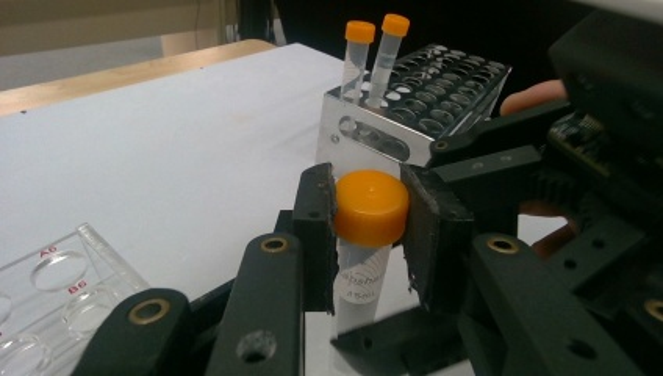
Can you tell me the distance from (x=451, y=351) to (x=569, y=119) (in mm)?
96

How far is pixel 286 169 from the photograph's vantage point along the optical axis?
0.310 m

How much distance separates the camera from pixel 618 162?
0.108 meters

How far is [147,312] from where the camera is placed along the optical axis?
0.060 metres

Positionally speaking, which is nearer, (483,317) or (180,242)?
(483,317)

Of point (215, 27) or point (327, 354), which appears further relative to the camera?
point (215, 27)

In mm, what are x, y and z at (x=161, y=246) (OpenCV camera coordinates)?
(-114, 39, 227)

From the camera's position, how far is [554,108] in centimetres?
13.5

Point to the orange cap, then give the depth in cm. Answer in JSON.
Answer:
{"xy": [371, 206], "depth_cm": 9.7}

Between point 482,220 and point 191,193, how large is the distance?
0.217 meters

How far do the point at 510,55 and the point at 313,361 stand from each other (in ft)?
3.242

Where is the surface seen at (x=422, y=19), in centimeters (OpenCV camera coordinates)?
(28.0, -51.3, 103.1)

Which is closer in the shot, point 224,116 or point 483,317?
point 483,317

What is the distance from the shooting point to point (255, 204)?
0.271m

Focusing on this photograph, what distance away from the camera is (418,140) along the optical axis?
247 mm

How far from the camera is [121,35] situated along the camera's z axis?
55.17 inches

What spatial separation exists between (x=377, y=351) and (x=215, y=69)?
453 mm

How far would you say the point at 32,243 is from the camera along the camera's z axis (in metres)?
0.215
